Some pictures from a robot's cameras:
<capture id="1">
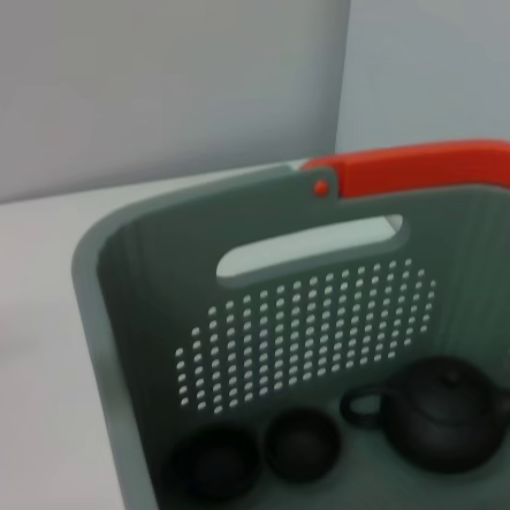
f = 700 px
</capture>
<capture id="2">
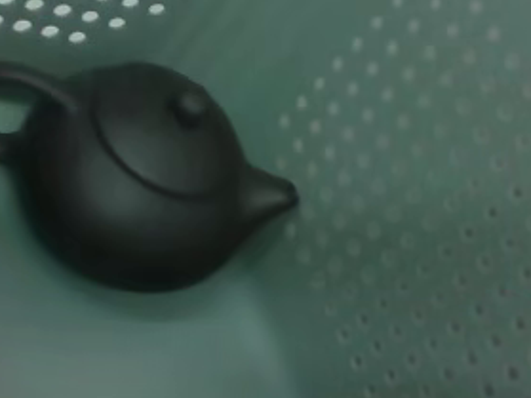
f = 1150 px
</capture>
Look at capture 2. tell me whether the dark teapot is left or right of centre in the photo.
left
